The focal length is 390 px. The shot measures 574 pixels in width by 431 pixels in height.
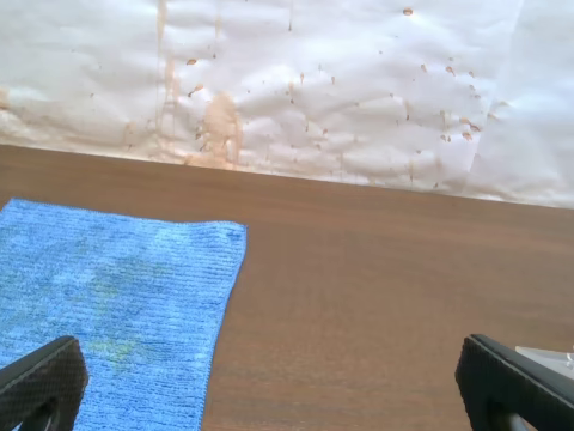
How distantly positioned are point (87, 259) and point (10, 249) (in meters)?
0.08

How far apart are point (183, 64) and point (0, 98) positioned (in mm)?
309

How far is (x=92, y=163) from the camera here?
1.934 feet

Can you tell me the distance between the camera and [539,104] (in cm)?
57.7

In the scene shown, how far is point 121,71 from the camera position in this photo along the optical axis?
0.56 metres

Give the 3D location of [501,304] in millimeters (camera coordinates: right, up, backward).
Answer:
(217, -90, -406)

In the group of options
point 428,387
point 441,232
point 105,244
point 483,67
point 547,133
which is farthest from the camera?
point 547,133

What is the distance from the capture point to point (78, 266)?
370mm

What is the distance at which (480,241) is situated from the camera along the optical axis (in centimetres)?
51.3

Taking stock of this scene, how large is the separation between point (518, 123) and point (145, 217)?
545mm

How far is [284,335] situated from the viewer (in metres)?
0.33

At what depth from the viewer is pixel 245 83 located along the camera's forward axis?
569mm

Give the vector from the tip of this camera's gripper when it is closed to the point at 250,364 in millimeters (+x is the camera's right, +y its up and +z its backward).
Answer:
(-23, -81, -206)

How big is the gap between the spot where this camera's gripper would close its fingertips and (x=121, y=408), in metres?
0.21

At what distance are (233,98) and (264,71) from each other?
61 millimetres

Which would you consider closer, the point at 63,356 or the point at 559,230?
the point at 63,356

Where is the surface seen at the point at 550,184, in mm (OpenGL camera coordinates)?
(411, 48, -630)

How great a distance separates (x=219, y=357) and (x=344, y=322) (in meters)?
0.12

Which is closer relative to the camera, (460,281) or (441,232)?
(460,281)

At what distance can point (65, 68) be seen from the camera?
22.15 inches

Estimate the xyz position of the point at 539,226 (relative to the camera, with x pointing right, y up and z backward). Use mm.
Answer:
(356, -16, -568)

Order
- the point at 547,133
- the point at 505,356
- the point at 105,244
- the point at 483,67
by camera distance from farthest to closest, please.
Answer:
the point at 547,133
the point at 483,67
the point at 105,244
the point at 505,356

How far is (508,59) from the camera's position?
0.55 metres

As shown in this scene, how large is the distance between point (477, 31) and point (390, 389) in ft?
1.58

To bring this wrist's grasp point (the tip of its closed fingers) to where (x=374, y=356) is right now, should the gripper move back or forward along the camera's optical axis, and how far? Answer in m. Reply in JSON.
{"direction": "forward", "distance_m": 0.229}

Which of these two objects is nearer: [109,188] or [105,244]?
[105,244]

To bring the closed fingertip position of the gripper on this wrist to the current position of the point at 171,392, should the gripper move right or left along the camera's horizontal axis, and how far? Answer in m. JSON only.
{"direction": "left", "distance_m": 0.076}
